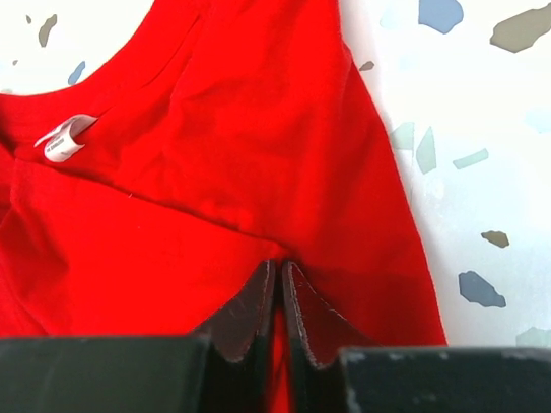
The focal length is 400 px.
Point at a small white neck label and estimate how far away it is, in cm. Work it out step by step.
Pixel: (61, 146)
Endpoints: (45, 154), (97, 119)
Apparent size = √((97 - 45)² + (154 - 119)²) = 63 px
True size ≈ 3.1 cm
Depth = focal length · true size / apparent size = 400 · 3.1 / 63 = 19.7 cm
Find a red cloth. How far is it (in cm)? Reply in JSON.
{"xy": [236, 150], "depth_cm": 15.4}
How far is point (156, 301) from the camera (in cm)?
18.8
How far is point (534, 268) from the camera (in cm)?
12.3
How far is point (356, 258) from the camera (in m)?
0.143
